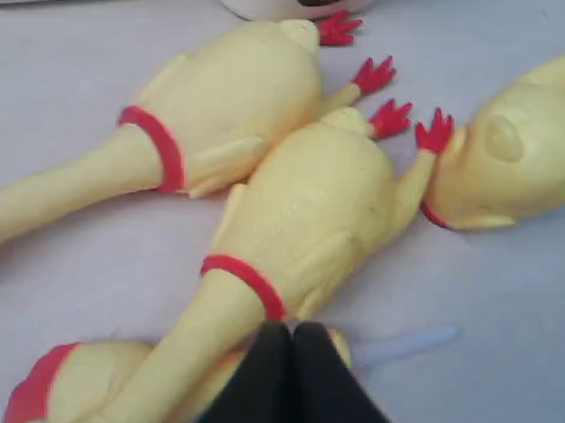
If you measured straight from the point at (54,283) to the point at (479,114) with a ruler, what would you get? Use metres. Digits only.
0.260

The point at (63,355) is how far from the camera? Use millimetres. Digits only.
275

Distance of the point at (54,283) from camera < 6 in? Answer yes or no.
no

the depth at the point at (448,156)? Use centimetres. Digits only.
37.8

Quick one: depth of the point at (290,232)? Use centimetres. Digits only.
30.3

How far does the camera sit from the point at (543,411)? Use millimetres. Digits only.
400

